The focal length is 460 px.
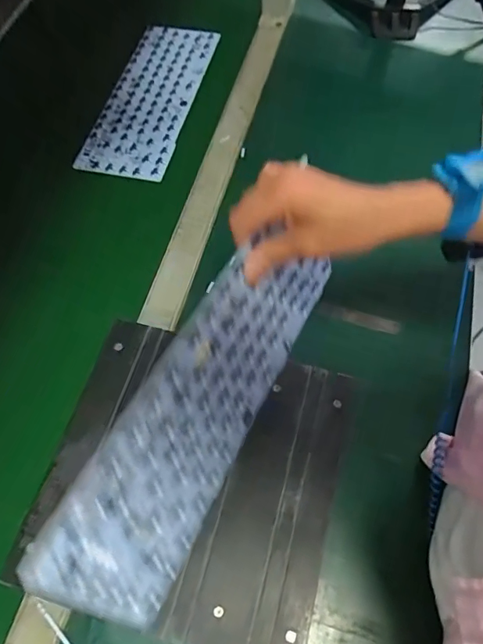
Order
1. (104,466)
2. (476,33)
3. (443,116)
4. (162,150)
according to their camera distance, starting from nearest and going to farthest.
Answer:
(104,466) < (162,150) < (476,33) < (443,116)

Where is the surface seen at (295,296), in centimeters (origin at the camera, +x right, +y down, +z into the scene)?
(4.3, -2.1, 37.5)

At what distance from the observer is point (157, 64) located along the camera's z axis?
704 mm

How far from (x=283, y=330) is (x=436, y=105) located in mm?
606

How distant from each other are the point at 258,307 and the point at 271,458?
16.1 centimetres

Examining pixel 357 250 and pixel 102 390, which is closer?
pixel 357 250

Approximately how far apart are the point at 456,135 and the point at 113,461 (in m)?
0.849

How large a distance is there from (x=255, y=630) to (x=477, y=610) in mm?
202

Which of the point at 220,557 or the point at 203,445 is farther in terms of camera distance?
the point at 220,557

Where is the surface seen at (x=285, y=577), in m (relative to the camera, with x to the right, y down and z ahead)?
(0.035, 0.206, 0.371)

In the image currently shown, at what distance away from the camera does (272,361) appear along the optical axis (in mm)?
365

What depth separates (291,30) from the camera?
67.5 cm

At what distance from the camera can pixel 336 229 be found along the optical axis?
278 millimetres

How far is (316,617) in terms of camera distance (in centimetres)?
37.0

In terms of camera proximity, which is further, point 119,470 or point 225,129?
point 225,129

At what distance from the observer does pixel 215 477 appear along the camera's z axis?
325mm

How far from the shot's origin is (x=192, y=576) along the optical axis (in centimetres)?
37.2

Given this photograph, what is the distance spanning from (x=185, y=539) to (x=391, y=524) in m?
0.196

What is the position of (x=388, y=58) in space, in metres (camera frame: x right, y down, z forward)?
(0.221, -0.399, 0.699)

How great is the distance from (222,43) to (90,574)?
778 millimetres

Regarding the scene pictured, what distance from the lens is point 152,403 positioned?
0.828 ft

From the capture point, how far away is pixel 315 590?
1.218 ft

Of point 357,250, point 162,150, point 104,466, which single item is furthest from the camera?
point 162,150
